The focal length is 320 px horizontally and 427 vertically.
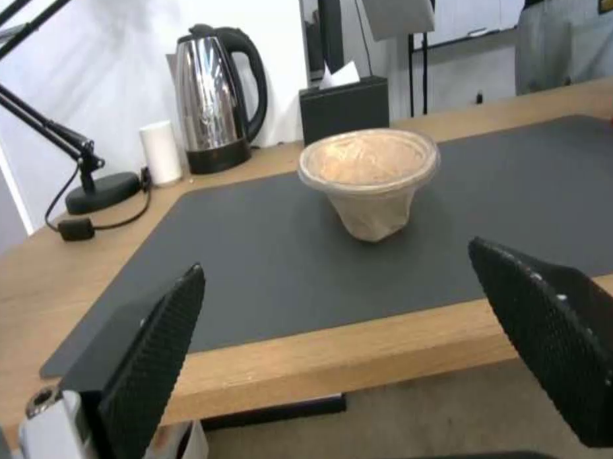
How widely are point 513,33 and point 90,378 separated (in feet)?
11.041

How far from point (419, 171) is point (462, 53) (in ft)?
9.642

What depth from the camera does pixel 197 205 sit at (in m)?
0.554

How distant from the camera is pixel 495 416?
3.400 feet

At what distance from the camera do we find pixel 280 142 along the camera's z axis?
857 mm

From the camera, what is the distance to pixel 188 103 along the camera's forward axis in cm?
68.4

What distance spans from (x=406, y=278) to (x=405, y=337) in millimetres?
66

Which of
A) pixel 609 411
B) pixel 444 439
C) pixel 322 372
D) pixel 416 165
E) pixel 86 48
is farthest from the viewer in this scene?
pixel 444 439

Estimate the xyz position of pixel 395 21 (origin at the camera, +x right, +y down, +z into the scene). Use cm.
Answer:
(49.6, -86.9, 179.1)

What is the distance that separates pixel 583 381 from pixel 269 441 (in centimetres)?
113.7

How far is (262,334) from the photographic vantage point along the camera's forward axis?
0.867 feet

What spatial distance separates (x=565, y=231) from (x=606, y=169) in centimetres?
16.7

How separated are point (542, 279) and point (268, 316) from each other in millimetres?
224

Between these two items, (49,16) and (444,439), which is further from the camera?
(444,439)

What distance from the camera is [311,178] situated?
1.124 feet

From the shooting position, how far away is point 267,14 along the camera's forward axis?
0.769 meters

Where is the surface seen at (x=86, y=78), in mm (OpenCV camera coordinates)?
(-549, -283, 800)

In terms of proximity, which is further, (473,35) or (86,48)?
(473,35)

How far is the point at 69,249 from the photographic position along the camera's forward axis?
1.634ft

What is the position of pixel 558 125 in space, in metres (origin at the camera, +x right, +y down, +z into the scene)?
(0.459, -0.142, 0.581)

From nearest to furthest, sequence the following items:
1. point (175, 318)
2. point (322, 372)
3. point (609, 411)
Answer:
point (609, 411)
point (175, 318)
point (322, 372)

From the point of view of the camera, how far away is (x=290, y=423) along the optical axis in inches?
43.91

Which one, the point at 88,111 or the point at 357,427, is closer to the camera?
the point at 88,111
